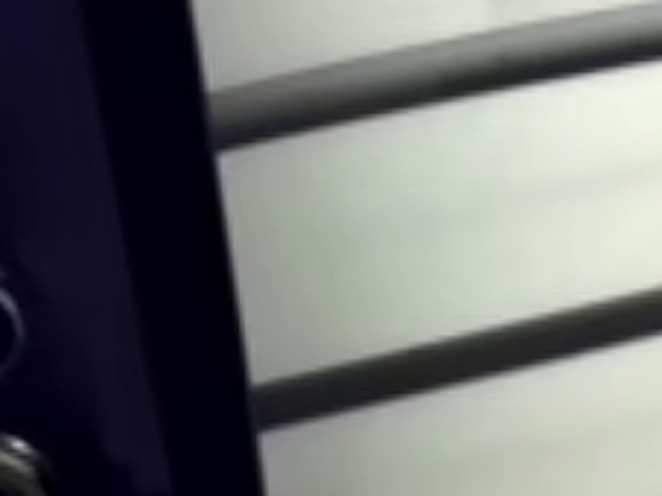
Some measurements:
(1) Point (421,167) — depth (millimeters)? Spell it out.
Solution: one hundred seventy-seven millimetres
(2) Less than 90 millimetres between the lens and point (447,430)? Return a boolean.
Solution: false
(3) Of point (450,369) and point (80,334), which one is farther from the camera?
Solution: point (450,369)
(4) distance camera point (470,331)
[millimeters] Spell it out.
Solution: one hundred eighty-nine millimetres
